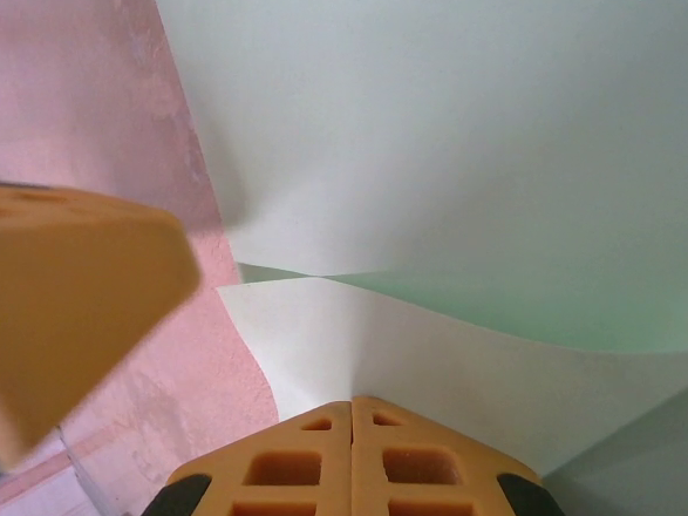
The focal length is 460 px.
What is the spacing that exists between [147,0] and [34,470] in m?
0.680

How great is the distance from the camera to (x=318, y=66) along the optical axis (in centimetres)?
7.0

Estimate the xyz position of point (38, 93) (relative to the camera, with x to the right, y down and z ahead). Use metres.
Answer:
(-0.116, -0.063, 0.175)

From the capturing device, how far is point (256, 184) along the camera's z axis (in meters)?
0.093

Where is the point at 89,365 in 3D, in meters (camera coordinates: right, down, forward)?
(-0.038, 0.016, 0.069)

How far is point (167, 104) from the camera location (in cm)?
10.8

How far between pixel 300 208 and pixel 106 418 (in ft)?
0.979

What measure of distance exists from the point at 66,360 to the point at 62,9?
115 millimetres

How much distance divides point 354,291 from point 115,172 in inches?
4.08

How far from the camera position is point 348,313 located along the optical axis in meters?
0.085

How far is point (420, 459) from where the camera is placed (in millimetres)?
72

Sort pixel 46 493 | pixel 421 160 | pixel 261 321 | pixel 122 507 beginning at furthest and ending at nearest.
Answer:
pixel 46 493 → pixel 122 507 → pixel 261 321 → pixel 421 160

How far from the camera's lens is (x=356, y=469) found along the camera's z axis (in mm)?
65

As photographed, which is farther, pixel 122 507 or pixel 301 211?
pixel 122 507

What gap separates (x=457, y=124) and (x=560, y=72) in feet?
0.044

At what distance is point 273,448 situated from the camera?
0.237 feet

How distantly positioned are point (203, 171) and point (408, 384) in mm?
65

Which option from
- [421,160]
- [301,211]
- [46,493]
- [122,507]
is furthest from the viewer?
[46,493]

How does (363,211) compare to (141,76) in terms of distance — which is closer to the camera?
(363,211)

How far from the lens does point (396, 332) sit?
0.254 feet

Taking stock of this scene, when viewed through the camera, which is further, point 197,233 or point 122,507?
point 122,507

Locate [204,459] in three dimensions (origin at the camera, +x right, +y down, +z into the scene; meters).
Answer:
(-0.021, 0.030, 0.069)

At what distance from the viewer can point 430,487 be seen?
61mm
